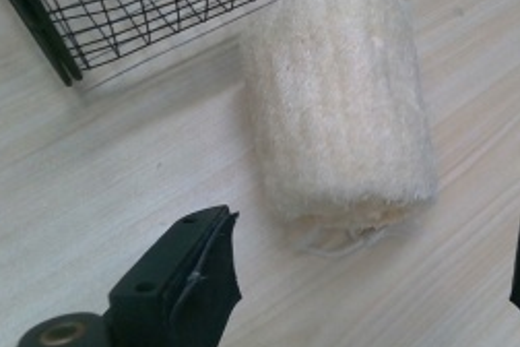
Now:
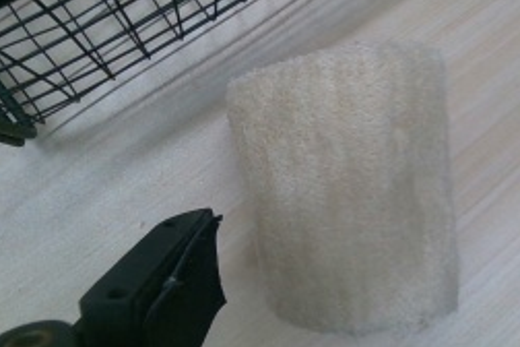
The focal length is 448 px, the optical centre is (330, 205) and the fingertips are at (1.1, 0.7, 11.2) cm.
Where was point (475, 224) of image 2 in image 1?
[454, 185]
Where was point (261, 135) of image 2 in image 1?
[267, 47]
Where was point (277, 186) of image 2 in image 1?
[280, 83]
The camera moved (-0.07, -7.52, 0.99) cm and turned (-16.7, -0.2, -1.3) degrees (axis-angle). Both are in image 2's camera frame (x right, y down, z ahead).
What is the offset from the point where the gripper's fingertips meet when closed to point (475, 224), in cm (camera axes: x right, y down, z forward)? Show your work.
Same point in image 1: (454, 185)
Lens distortion: small
Corrected for the turn = (454, 185) rotated by (16.7, 0.2, 1.3) degrees = (465, 52)
Disparity in y = 52 - 224 = -172 px
Pixels from centre = 52 - 205 = -153 px
Depth = (focal length × move down - pixels from centre × move ahead) / disparity = (448 × (-7.52) - (-153) × 0.99) / (-172) = (-3368.96 - (-151.47)) / (-172) = -3217.49 / (-172) = 18.7 cm
Right of the camera = (x - centre x) × depth / focal length = (475 - 330) × 18.7 / 448 = 6.1 cm
Down from the camera = (y - centre y) × depth / focal length = (224 - 205) × 18.7 / 448 = 0.8 cm
From the fingertips = (right, down, depth) - fingertips = (6.1, 0.8, 18.7) - (1.1, 0.7, 11.2) = (5.0, 0.1, 7.5) cm
Between the fingers? no
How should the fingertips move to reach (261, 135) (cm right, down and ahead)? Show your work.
Same point in image 1: (267, 47)
Lens distortion: small
Corrected for the turn = (267, 47) rotated by (16.7, 0.2, 1.3) degrees = (264, -124)
Disparity in y = -124 - 135 = -259 px
Pixels from centre = -124 - 205 = -329 px
Depth = (focal length × move down - pixels from centre × move ahead) / disparity = (448 × (-7.52) - (-329) × 0.99) / (-259) = (-3368.96 - (-325.71)) / (-259) = -3043.25 / (-259) = 11.8 cm
Right of the camera = (x - centre x) × depth / focal length = (261 - 330) × 11.8 / 448 = -1.8 cm
Down from the camera = (y - centre y) × depth / focal length = (135 - 205) × 11.8 / 448 = -1.8 cm
From the fingertips = (right, down, depth) - fingertips = (-1.8, -1.8, 11.8) - (1.1, 0.7, 11.2) = (-2.9, -2.5, 0.6) cm
Between the fingers? no
